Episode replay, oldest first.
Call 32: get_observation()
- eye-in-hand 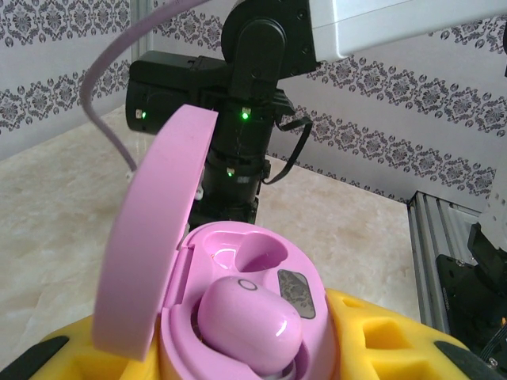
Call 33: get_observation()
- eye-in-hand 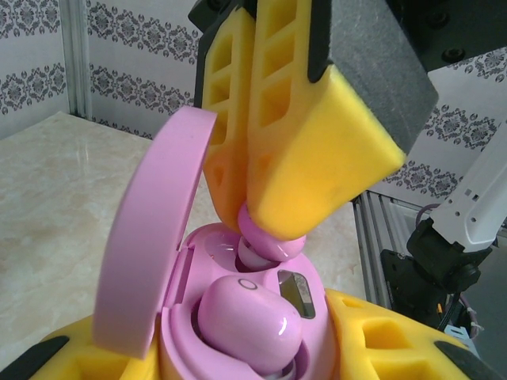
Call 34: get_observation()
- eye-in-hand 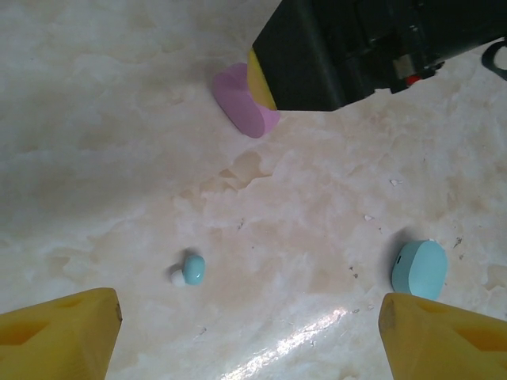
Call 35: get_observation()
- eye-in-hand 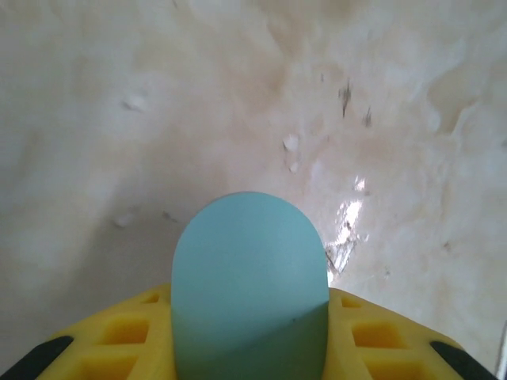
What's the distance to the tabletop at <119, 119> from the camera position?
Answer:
approx. 13.4 centimetres
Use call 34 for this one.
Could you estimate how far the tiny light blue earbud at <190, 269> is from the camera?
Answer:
approx. 22.1 centimetres
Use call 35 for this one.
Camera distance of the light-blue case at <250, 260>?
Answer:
approx. 7.5 centimetres
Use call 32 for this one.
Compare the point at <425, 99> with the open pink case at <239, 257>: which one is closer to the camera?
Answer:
the open pink case at <239, 257>
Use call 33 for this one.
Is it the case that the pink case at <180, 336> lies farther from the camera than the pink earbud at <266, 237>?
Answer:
no
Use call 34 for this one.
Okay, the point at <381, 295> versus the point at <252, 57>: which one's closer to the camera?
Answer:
the point at <252, 57>
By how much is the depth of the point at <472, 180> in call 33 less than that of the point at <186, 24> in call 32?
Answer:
33.8 centimetres
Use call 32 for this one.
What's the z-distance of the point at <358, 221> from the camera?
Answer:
approx. 58.1 centimetres
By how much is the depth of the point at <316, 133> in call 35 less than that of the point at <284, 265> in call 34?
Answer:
10.7 centimetres
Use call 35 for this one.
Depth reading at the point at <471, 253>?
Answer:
approx. 16.1 centimetres
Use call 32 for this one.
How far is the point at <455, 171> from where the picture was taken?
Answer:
approx. 66.2 centimetres
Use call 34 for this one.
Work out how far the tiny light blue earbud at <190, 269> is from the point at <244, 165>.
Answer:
approx. 9.5 centimetres
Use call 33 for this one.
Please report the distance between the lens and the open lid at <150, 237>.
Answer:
approx. 5.3 centimetres
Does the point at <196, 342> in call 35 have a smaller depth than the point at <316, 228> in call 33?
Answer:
yes
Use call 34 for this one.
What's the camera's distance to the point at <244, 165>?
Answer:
approx. 26.1 centimetres
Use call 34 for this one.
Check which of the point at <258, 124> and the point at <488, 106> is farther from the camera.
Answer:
the point at <488, 106>
